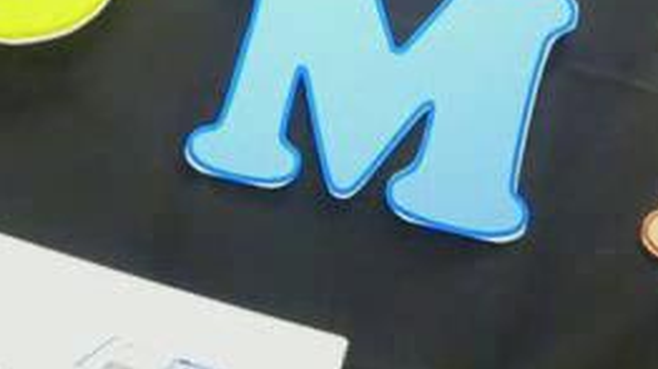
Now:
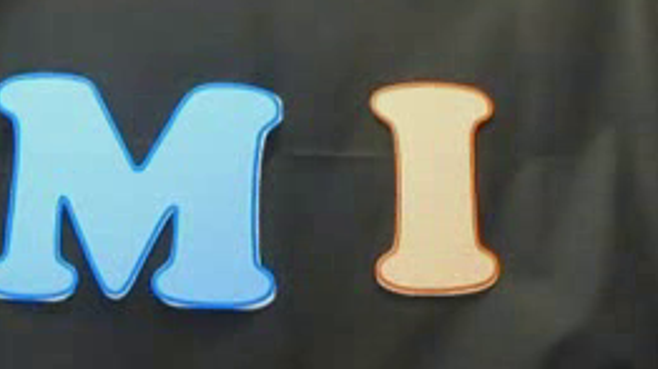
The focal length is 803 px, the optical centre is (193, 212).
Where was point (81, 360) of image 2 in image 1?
[285, 265]
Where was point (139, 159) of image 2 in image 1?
[400, 39]
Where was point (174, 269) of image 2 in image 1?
[415, 177]
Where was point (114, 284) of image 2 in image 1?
[341, 181]
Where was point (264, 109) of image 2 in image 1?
[556, 10]
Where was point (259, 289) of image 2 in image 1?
[508, 221]
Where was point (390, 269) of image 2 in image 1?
out of view
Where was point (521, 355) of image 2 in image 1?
out of view
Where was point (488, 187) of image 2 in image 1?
out of view
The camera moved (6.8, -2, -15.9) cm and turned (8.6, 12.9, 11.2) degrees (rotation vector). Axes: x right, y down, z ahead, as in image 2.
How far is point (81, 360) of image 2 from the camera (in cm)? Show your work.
Match in image 1: (285, 265)
Lens distortion: too large to triangulate
Depth by eye ≈ 94.9 cm
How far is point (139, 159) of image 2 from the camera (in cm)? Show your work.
Match in image 1: (400, 39)
Lens distortion: too large to triangulate
Depth by eye ≈ 98.6 cm
